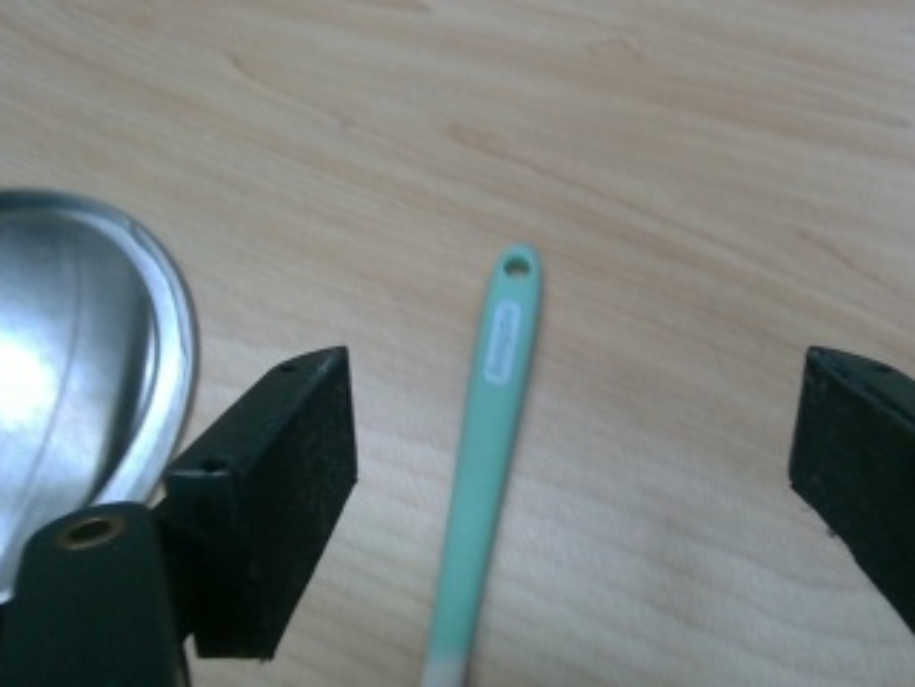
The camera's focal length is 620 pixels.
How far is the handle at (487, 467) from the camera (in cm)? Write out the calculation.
Real span ≈ 1.3 cm
Opposite edges: (457, 462), (507, 471)
Span in pixels = √((507 − 457)² + (471 − 462)²) = 51 px
Depth = focal length × real span ÷ span in pixels = 620 × 1.3 ÷ 51 = 15.8 cm
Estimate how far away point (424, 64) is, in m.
0.22
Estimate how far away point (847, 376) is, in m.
0.09
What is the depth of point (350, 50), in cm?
22.6
